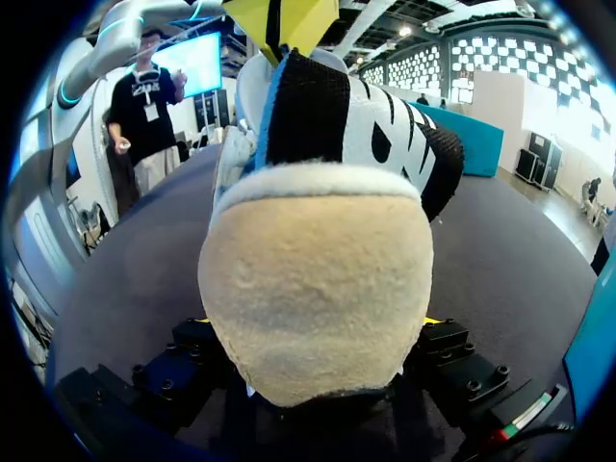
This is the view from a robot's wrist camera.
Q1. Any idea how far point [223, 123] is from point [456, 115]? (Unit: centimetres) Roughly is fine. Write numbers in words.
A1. five hundred one centimetres

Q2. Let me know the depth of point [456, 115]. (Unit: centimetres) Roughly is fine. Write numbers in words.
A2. twenty-nine centimetres

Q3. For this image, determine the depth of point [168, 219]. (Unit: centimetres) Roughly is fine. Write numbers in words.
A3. twenty-six centimetres

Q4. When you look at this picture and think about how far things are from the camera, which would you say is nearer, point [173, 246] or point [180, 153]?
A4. point [173, 246]

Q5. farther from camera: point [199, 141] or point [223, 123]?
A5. point [223, 123]

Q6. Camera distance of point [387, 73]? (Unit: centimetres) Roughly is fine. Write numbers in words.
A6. four hundred twenty-eight centimetres

